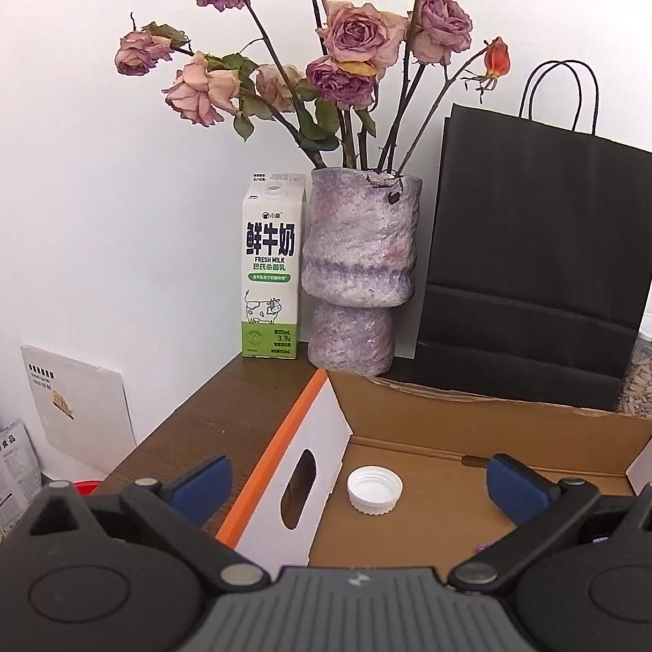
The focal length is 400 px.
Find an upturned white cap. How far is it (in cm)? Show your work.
Pixel: (375, 488)
Edge pixels: (347, 490), (402, 490)
Span in the image = 402 - 347 = 55 px
Real span ≈ 4.0 cm
Distance from the camera = focal length · real span / span in the image = 400 · 4.0 / 55 = 29.1 cm
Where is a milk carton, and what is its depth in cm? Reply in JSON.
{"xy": [270, 267], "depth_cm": 45.1}
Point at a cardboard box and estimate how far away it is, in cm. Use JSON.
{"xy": [449, 423], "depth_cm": 32.9}
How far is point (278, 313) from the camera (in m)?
0.474
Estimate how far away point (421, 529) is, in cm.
26.5
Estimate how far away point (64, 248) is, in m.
0.623
